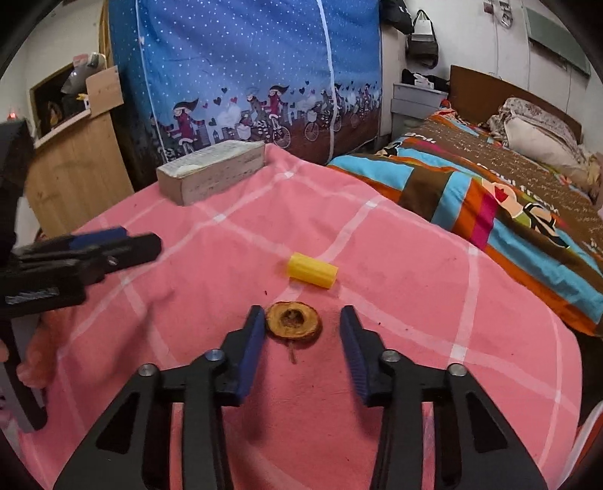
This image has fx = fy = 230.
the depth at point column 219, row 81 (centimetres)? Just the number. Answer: 55.7
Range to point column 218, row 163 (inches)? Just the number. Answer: 9.4
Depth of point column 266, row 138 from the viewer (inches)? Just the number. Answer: 31.4
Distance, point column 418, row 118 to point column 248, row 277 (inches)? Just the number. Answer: 79.1
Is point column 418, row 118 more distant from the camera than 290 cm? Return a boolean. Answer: false
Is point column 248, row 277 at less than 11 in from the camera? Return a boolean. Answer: true
